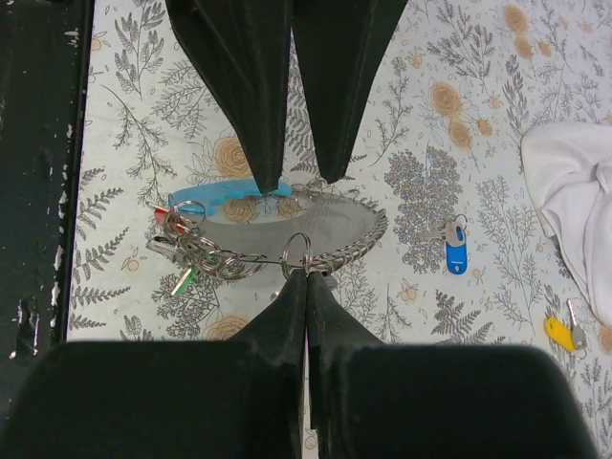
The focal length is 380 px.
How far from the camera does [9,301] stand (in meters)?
0.234

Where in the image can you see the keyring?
[298, 251]

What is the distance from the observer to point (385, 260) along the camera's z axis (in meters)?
0.333

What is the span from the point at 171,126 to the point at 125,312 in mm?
143

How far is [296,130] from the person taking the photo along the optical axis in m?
0.328

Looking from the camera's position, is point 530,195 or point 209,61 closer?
point 209,61

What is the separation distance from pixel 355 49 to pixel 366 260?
220 mm

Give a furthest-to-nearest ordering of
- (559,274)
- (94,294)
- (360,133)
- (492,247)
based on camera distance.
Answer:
(559,274), (492,247), (360,133), (94,294)

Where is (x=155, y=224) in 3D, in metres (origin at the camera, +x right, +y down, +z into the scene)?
(-0.113, -0.007, 0.273)

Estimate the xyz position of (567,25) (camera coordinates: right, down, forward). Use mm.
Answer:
(346, -280, 496)

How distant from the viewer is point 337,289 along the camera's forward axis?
31.2 centimetres

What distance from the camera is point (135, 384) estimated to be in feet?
0.105

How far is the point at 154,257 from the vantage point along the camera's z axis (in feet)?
0.882

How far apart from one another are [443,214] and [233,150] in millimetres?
207

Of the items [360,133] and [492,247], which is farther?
[492,247]

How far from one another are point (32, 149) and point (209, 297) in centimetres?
15.9

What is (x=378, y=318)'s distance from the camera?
0.320 metres

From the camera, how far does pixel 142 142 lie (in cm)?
28.1

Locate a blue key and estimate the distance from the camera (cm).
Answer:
(456, 252), 35.8 cm

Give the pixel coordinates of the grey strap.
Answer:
[288, 230]
